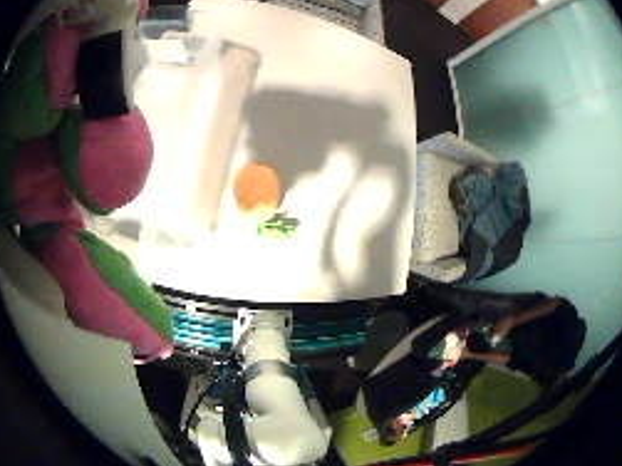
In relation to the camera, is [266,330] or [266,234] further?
[266,330]

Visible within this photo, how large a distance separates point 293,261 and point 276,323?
0.578 ft

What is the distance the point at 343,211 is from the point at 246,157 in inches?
9.80

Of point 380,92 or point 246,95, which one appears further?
point 380,92

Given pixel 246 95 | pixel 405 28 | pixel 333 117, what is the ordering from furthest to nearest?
pixel 405 28 → pixel 333 117 → pixel 246 95

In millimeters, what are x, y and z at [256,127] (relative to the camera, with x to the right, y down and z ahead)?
(-122, -220, 350)

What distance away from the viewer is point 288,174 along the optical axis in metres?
0.386

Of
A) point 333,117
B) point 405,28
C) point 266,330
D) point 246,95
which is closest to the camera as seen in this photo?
point 246,95

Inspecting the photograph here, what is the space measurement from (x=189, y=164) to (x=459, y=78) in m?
3.110

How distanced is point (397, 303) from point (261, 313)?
147.5cm

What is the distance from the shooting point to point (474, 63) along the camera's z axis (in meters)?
1.130

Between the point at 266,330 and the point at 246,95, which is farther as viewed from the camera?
the point at 266,330

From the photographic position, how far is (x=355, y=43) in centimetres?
37.6

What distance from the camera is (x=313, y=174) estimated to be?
0.401 metres

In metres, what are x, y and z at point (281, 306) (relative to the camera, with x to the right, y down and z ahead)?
(-0.075, 0.188, 0.475)

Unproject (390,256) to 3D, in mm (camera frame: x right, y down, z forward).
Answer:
(212, 71, 489)

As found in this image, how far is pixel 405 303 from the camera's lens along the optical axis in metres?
1.579

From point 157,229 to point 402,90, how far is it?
742mm

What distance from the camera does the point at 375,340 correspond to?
4.840ft

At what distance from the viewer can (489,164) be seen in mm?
953

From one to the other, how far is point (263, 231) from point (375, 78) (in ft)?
1.761

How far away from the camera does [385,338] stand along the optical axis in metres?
1.502

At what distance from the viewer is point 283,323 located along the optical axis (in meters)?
0.461
